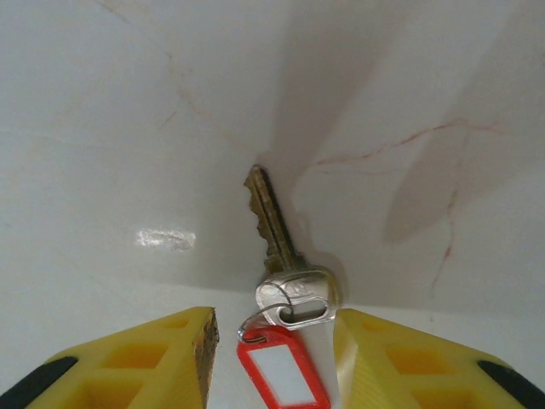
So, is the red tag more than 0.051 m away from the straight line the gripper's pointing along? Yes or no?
No
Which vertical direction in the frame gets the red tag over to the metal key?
Up
